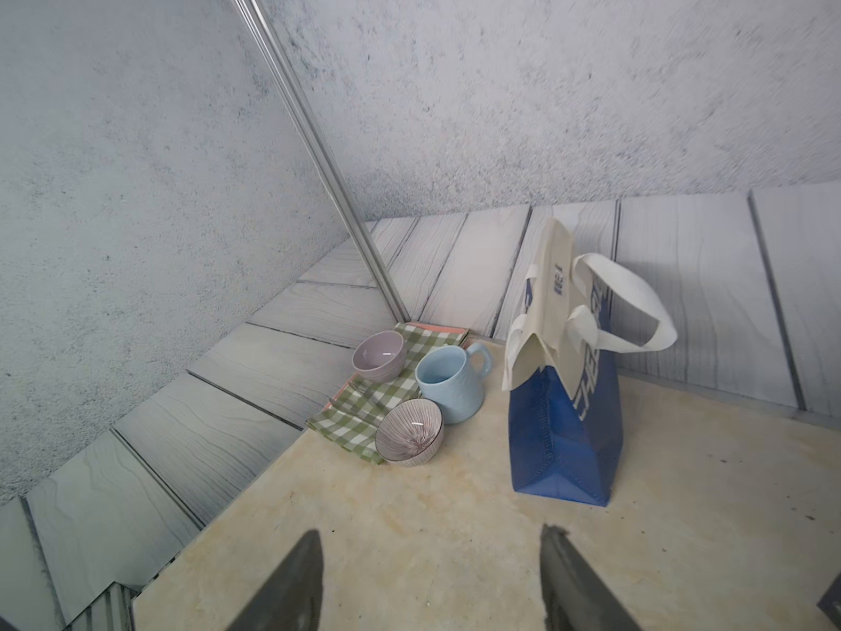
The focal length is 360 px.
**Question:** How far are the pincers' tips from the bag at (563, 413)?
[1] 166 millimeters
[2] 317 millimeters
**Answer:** 2

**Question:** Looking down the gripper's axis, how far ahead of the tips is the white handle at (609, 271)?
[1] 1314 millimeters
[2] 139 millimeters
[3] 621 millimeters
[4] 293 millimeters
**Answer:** 4

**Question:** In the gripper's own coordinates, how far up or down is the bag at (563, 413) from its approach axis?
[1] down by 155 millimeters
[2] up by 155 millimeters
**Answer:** 1

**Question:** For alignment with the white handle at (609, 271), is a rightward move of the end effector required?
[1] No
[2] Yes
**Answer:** 2

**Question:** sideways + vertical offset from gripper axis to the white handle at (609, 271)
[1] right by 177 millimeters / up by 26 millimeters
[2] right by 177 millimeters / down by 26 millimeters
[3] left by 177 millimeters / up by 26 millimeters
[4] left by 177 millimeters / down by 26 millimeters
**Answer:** 2

